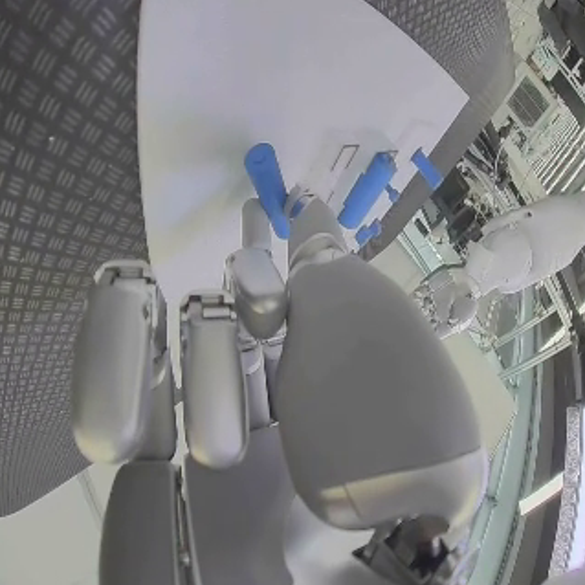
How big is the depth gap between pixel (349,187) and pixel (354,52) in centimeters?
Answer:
~9cm
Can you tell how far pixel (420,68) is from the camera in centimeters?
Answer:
~14cm
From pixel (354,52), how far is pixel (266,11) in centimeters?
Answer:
~6cm
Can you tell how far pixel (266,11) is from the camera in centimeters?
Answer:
~6cm
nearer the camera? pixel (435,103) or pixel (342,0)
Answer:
pixel (342,0)
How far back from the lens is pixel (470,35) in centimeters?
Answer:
~14cm
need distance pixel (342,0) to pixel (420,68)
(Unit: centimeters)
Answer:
~11cm
